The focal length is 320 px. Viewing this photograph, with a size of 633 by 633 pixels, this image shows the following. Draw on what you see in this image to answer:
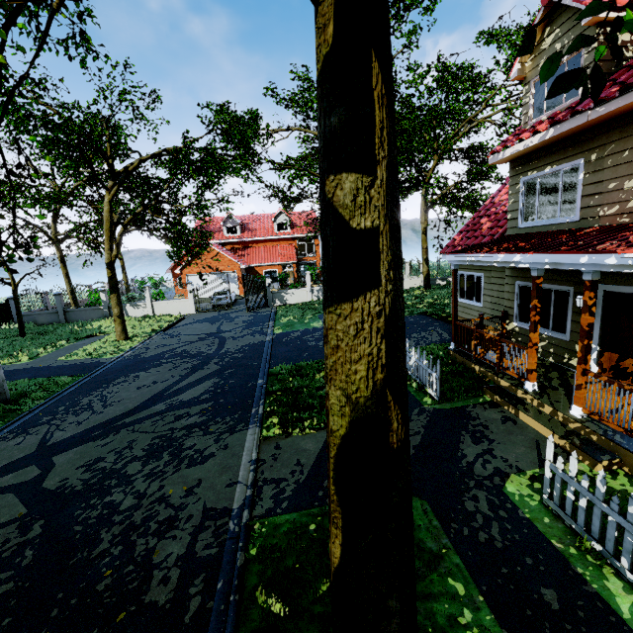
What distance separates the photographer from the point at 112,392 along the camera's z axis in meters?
10.6

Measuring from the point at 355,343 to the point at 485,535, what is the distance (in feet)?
12.5

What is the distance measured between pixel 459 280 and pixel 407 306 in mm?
4915

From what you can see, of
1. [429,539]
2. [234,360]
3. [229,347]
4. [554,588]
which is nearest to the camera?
[554,588]

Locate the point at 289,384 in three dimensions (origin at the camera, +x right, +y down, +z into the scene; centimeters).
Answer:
(-84, 209, 978)

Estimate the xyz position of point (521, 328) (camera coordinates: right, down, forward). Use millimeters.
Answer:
(6353, 383, 9797)

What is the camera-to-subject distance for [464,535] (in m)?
4.31

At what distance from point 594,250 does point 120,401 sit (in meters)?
12.2

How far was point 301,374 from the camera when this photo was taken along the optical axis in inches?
423

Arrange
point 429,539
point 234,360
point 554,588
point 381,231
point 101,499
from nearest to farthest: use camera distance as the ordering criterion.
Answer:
point 381,231 → point 554,588 → point 429,539 → point 101,499 → point 234,360

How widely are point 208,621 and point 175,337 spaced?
1576 cm

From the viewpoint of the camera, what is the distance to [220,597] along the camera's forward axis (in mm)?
3904

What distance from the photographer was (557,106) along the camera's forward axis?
7914 mm

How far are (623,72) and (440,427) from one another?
843 cm

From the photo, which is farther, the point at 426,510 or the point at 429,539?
the point at 426,510

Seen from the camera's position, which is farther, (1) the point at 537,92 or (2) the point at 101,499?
(1) the point at 537,92

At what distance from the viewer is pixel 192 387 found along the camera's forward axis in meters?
10.5

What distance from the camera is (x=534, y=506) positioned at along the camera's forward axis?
4672 mm

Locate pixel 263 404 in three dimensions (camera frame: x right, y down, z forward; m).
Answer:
(-1.48, 2.44, 8.84)

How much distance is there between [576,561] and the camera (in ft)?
12.7

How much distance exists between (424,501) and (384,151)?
4991mm

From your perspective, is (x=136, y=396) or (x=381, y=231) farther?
(x=136, y=396)

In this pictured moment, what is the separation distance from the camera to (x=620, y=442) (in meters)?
5.20
